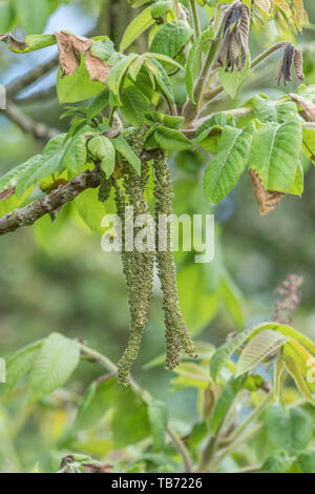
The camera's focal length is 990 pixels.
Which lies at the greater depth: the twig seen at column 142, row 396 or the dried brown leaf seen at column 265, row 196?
The twig.
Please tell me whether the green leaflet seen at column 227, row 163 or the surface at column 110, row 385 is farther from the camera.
The surface at column 110, row 385.
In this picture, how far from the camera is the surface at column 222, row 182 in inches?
26.9 inches.
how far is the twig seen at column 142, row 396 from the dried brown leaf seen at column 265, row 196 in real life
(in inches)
14.5 inches.
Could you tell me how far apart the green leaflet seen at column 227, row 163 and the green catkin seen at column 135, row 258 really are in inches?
3.6 inches.
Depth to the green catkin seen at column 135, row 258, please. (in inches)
27.3 inches.
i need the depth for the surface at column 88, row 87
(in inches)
29.8 inches.
